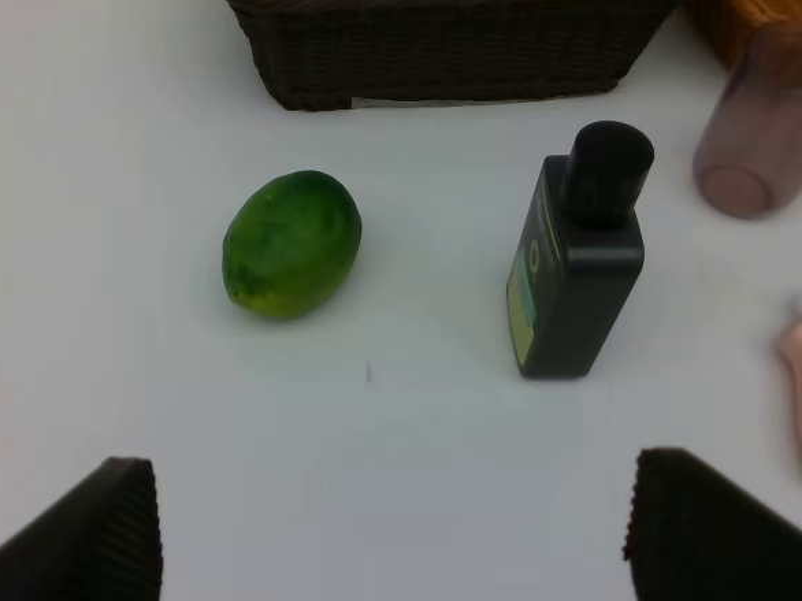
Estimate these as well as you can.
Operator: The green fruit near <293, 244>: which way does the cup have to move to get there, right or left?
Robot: left
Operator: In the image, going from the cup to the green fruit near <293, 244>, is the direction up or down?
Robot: down
